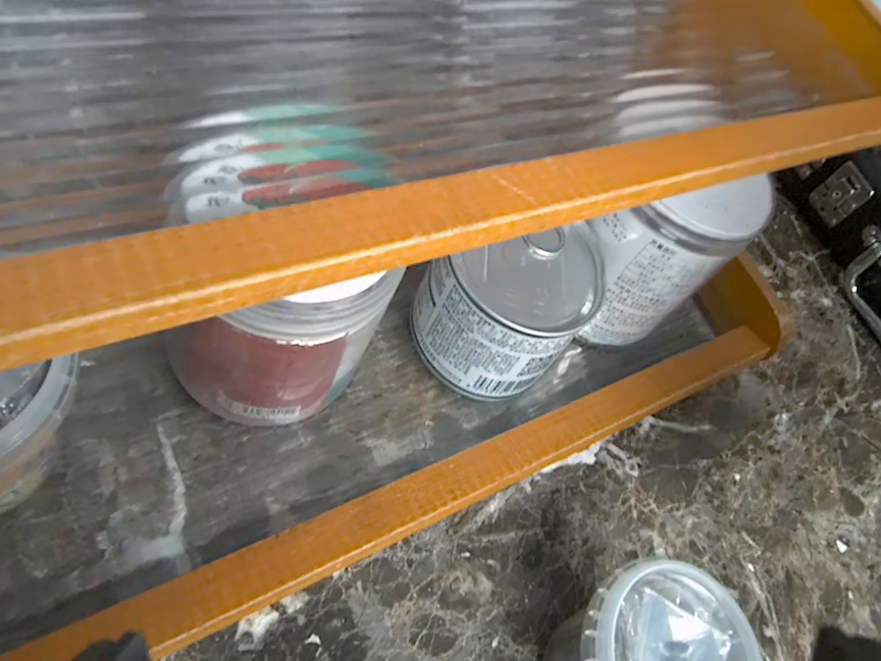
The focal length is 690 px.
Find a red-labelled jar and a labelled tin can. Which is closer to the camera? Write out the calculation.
Red-labelled jar: pixel (265, 362), depth ≈ 24.1 cm
Labelled tin can: pixel (503, 303), depth ≈ 28.2 cm
Depths: 24.1 < 28.2
Closer to the camera: red-labelled jar
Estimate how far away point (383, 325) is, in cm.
34.4
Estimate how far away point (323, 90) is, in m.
0.198
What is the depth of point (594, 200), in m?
0.208
